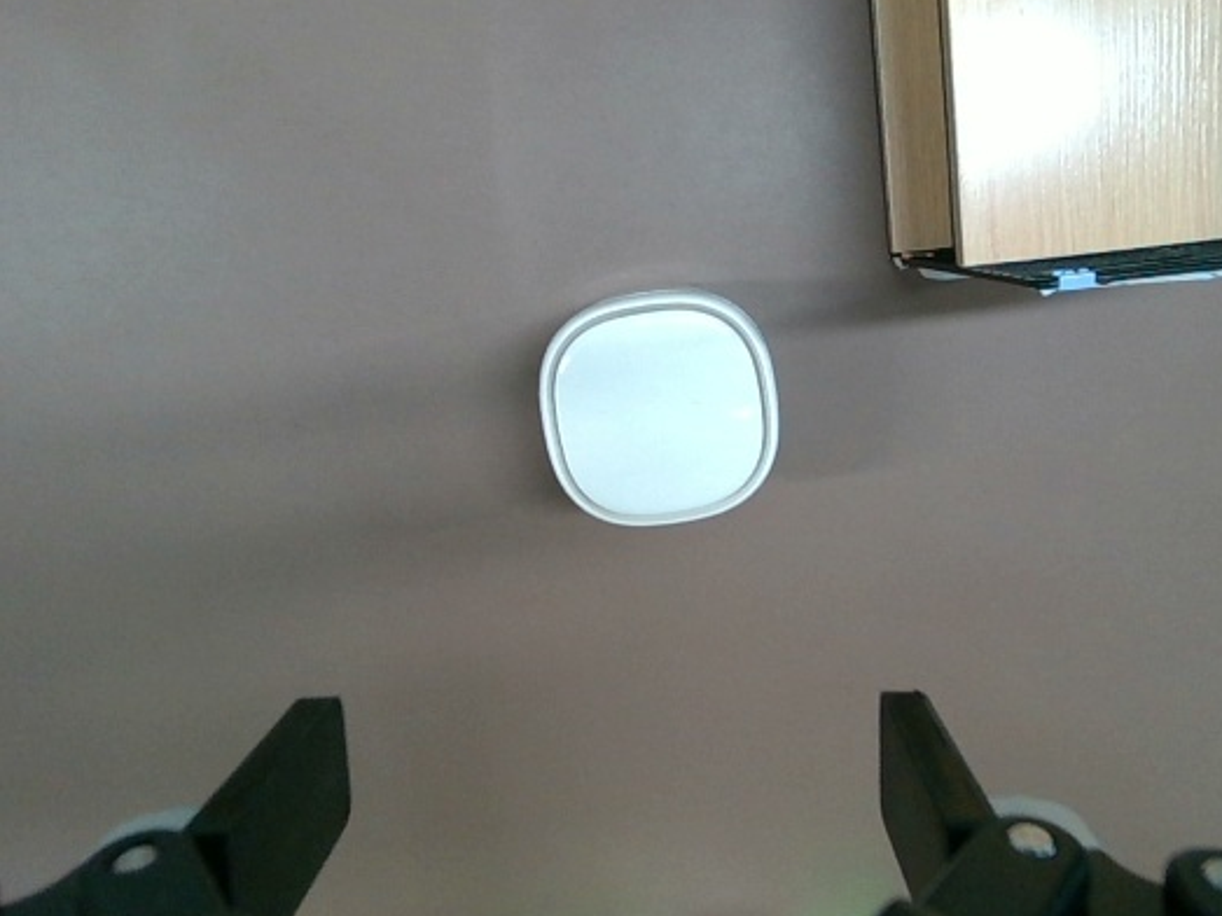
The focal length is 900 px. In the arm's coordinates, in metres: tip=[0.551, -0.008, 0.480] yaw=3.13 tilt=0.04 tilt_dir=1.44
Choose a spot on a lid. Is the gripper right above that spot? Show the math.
Lid: pixel (655, 384)
Going straight down, the gripper lands at: (666, 367)
Offset right in the image ≈ -0.007 m
Offset up in the image ≈ -0.010 m
Image right, in the arm's axes = (cos(yaw), sin(yaw)) = (cos(3.13), sin(3.13)) = (-1.000, 0.012)
Image up, in the arm's axes = (-sin(yaw), cos(yaw)) = (-0.012, -1.000)
Move = offset right * image right + offset up * image up = -0.007 * (-1.000, 0.012) + (-0.010) * (-0.012, -1.000) = (0.007, 0.010) m
New position = tip + move = (0.551, -0.008) + (0.007, 0.010) = (0.558, 0.002) m
Distance to move = sqrt(0.007^2 + 0.010^2) = 0.012 m
Lined up (within 0.02 m)? 0.012 < 0.02, so yes
